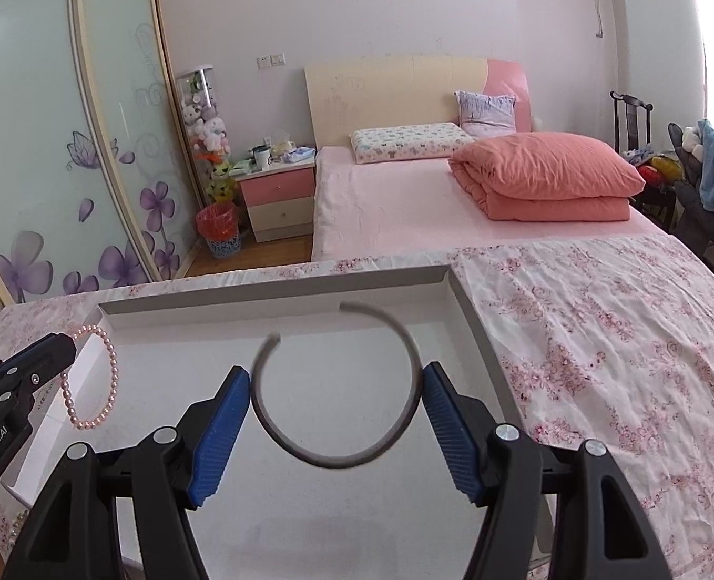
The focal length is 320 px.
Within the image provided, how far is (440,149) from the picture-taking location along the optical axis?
1.51m

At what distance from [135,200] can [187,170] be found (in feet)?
2.24

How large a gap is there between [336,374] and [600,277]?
0.27m

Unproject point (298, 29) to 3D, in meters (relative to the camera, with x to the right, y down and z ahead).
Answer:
(-0.328, -1.592, 1.489)

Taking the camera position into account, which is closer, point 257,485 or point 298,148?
point 257,485

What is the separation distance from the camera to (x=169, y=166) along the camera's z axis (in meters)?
1.63

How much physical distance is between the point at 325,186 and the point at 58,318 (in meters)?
1.21

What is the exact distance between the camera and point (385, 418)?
176mm

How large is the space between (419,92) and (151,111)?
162.2cm

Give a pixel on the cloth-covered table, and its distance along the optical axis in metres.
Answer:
[600,339], 0.197 metres

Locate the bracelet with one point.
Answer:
[100, 382]

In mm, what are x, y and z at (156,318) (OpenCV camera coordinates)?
(-178, 26, 250)

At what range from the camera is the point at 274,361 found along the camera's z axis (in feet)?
0.71

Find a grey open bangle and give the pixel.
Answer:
(337, 461)

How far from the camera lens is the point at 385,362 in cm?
20.9

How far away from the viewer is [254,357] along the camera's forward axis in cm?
21.8

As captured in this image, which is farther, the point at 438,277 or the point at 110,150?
the point at 110,150

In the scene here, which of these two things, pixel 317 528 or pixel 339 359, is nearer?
pixel 317 528

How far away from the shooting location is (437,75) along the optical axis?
1660 mm

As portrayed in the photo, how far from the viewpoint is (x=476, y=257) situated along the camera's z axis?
301 millimetres

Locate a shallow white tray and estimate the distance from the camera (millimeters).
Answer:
(463, 305), 212 millimeters
